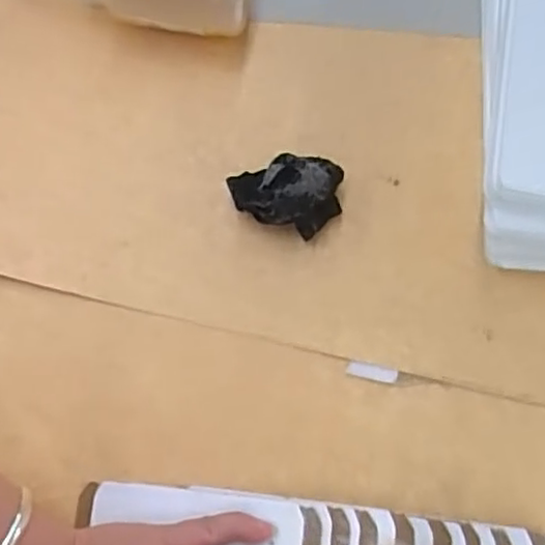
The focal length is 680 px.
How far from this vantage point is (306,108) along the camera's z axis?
18.33 inches

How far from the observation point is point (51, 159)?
455 mm

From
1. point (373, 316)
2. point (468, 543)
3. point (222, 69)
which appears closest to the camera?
point (468, 543)

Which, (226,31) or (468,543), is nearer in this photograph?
(468,543)

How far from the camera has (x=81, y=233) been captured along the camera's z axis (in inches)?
17.32

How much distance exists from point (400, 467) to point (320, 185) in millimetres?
175

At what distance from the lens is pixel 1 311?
0.425 m

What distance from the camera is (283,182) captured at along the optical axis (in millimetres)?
413

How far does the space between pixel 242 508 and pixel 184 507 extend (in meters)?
0.033

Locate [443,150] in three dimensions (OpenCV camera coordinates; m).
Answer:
(0.116, -0.083, 0.459)

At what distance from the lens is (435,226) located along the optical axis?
0.446 meters

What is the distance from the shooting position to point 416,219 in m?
0.448

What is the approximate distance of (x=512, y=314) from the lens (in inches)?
16.85

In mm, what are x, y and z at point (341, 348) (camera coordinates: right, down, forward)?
(43, 47, 423)

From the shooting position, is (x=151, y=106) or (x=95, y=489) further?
(x=151, y=106)

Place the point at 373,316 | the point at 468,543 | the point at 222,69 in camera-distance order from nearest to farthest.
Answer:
the point at 468,543 < the point at 373,316 < the point at 222,69

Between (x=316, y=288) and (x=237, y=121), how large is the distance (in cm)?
12.9

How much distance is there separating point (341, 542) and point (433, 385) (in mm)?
107

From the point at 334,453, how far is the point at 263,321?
0.090m

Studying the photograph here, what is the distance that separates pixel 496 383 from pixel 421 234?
104 mm

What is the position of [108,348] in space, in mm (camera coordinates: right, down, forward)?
(-103, 48, 424)

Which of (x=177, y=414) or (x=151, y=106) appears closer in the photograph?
(x=177, y=414)

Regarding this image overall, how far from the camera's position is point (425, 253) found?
44.1cm
